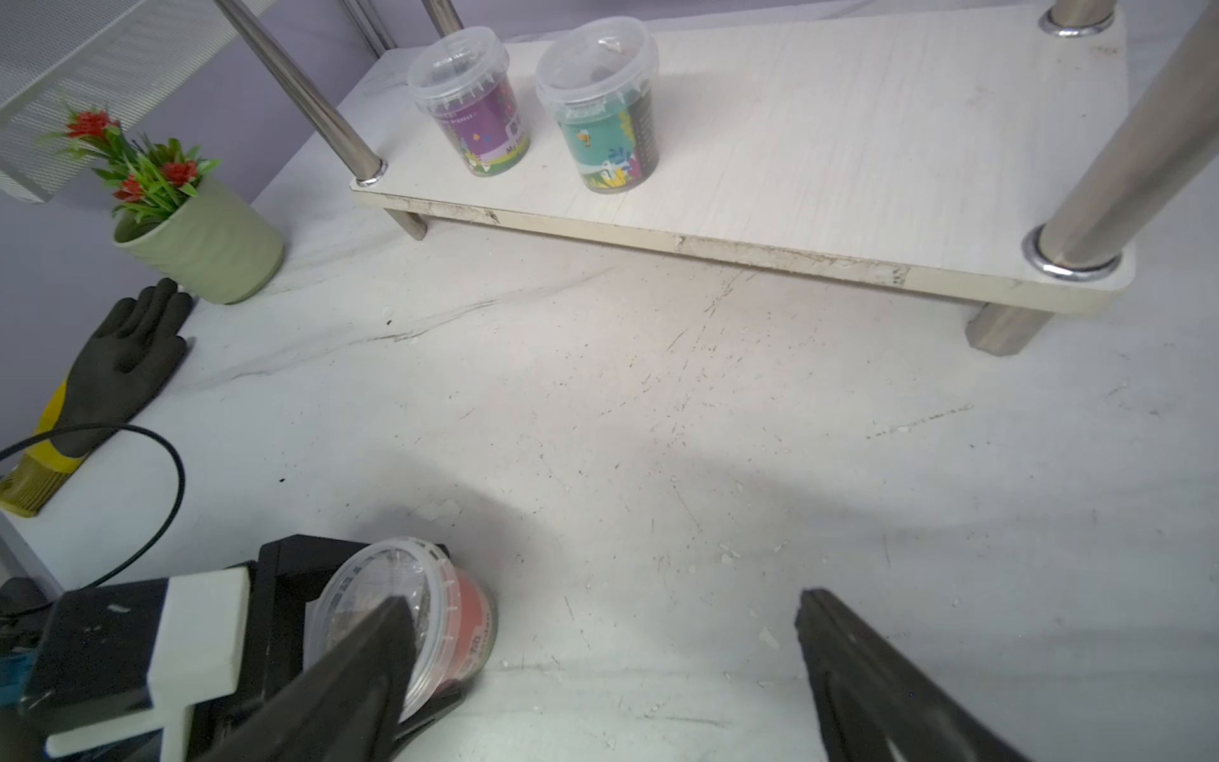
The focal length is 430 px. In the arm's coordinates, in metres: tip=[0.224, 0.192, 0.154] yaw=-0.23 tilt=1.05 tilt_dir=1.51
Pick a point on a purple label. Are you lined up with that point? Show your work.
Purple label: pixel (484, 131)
Where the gripper would land if lowered vertically: (683, 639)
Error right in the image ~ -0.096 m
Error up in the image ~ 0.280 m
Image right, in the arm's axes = (cos(yaw), sin(yaw)) = (cos(-0.23), sin(-0.23)) = (0.974, -0.228)
Image up, in the arm's axes = (-sin(yaw), cos(yaw)) = (0.228, 0.974)
Move = error right * image right + error up * image up = -0.096 * (0.974, -0.228) + 0.280 * (0.228, 0.974) = (-0.030, 0.295) m
New position = tip + move = (0.224, 0.192) + (-0.030, 0.295) = (0.194, 0.487) m
Length of the move = sqrt((-0.030)**2 + 0.295**2) = 0.297 m
Lined up (within 0.02 m)? 0.297 >= 0.02, so no
